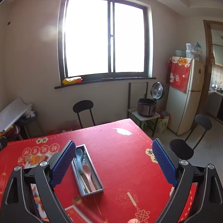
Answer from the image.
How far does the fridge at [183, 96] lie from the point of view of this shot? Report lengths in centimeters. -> About 141.5 cm
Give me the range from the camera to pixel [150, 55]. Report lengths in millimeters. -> About 1533 mm
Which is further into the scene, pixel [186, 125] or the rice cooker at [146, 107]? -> Pixel [186, 125]
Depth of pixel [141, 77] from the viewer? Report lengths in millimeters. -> About 1549 mm
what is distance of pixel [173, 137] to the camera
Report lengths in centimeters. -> About 164.5 cm
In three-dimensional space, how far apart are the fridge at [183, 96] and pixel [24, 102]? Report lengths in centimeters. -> About 236.1 cm
